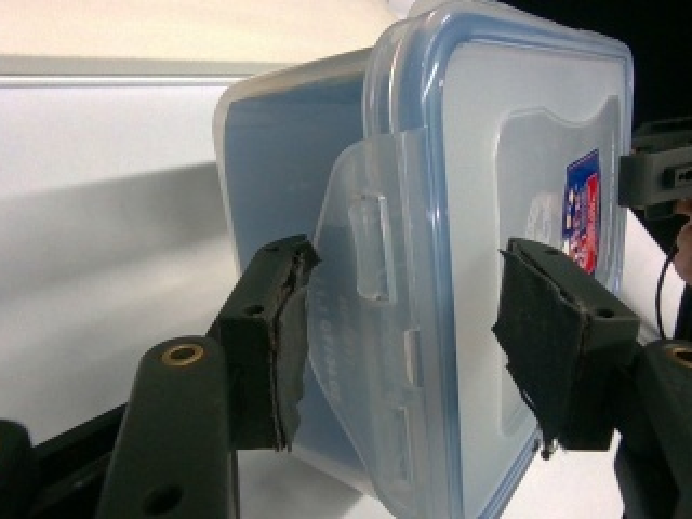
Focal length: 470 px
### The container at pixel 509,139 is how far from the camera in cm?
13.2

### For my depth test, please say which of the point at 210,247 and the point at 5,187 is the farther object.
point at 210,247

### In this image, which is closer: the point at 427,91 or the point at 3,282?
point at 427,91

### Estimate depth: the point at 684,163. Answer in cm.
20.3

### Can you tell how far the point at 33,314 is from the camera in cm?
14.0

